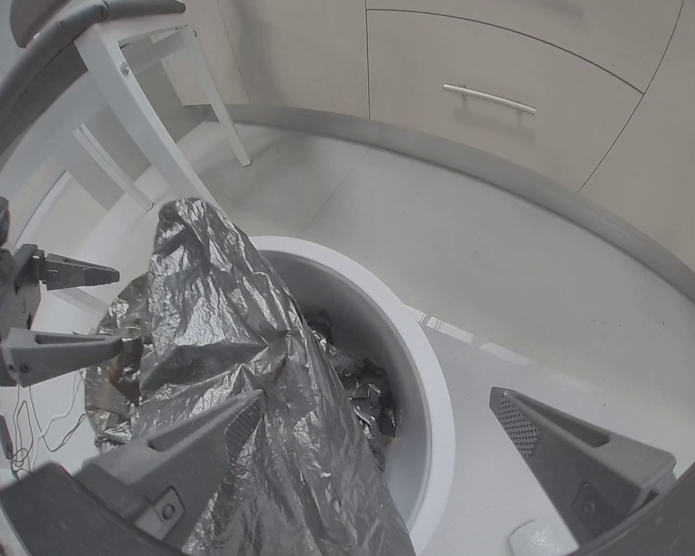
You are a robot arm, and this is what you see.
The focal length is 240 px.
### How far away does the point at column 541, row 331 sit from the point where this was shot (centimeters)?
Depth: 32.4 cm.

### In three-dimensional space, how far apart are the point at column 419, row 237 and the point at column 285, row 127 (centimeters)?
About 58.4 cm.

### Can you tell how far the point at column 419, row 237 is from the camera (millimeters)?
Close to 434 mm.

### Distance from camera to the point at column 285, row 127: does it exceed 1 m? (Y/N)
N

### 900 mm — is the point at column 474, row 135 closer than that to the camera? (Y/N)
Y

